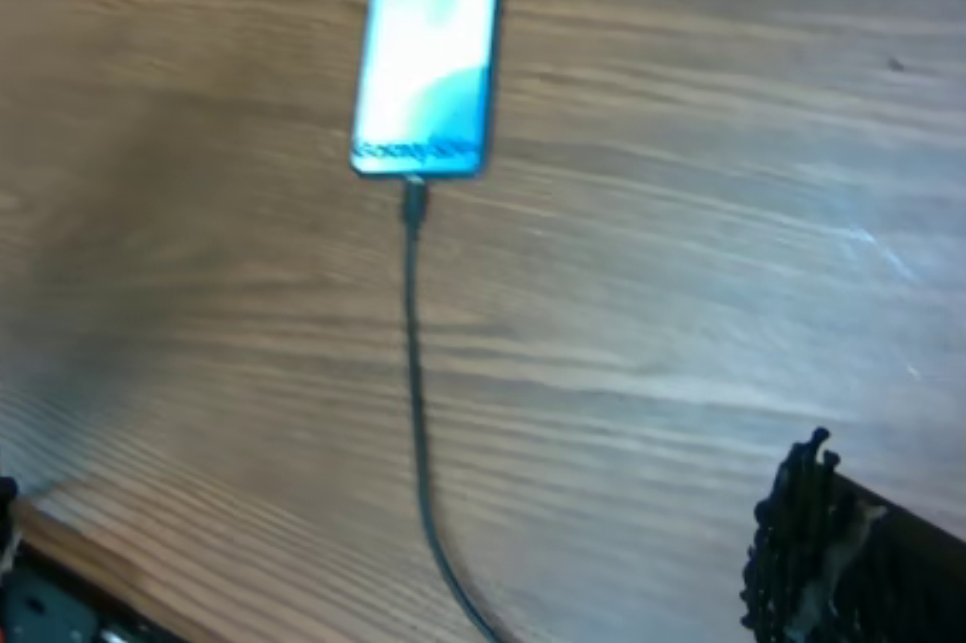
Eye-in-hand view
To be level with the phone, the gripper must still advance 35.1 centimeters.
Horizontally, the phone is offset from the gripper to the right.
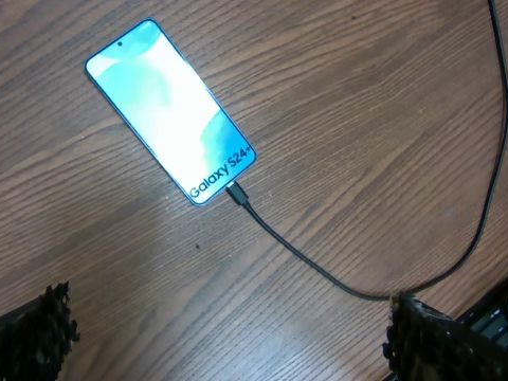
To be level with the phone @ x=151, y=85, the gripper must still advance 23.9 centimeters.
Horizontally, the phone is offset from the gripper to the left.
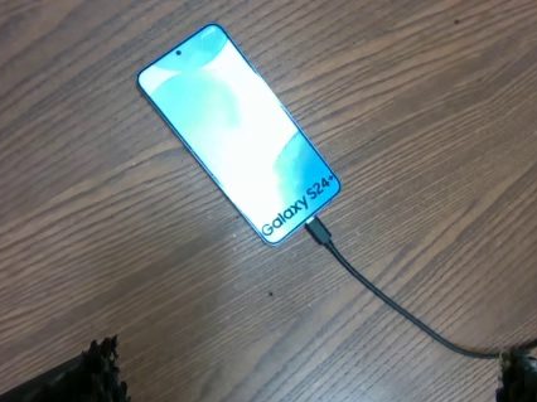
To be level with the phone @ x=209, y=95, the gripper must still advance 24.0 centimeters.
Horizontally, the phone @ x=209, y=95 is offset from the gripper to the left.
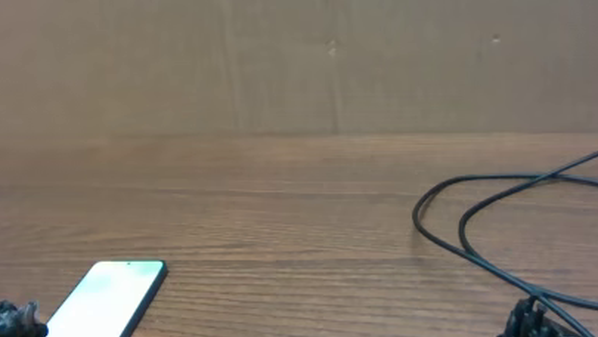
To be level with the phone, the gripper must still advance 22.0 centimeters.
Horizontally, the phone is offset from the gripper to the left.
